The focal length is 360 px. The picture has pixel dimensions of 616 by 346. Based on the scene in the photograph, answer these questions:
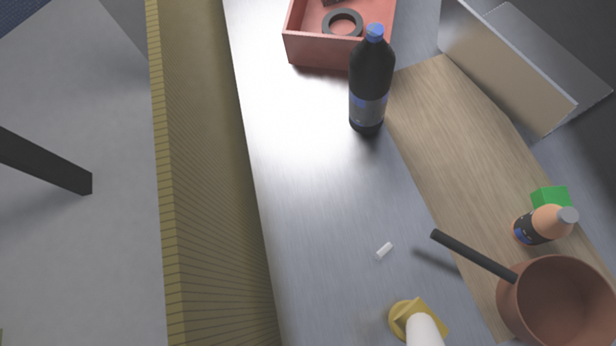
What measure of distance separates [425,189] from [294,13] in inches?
21.78

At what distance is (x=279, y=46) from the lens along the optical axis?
99.6 centimetres

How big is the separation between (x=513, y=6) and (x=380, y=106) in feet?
1.73

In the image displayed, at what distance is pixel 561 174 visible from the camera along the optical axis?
796 millimetres

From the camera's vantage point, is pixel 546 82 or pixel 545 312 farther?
pixel 545 312

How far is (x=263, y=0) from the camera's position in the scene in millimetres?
1061

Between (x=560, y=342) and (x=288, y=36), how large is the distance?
86.6 centimetres

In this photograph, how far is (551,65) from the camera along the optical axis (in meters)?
0.88

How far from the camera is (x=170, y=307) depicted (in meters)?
0.41

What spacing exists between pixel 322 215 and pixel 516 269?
401 millimetres

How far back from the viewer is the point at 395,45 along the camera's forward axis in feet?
3.14

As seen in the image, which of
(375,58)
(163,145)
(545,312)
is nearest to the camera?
(163,145)

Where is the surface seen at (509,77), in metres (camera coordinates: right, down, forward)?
(0.418, -0.197, 0.738)

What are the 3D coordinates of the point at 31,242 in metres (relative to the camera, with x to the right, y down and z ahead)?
(-1.460, 0.368, 1.877)

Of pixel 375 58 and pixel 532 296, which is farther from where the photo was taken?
pixel 532 296

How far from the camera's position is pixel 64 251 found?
1.84 m

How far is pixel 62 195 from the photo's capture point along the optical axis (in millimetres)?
1953

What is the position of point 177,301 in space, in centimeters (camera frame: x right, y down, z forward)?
(-15.2, 14.9, 41.2)

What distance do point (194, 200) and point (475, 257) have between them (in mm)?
502

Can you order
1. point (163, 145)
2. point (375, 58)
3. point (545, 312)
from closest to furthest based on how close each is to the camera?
point (163, 145), point (375, 58), point (545, 312)

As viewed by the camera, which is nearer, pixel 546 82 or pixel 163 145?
pixel 163 145

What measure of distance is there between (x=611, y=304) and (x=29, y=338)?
2.23 m

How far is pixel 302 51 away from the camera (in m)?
0.91
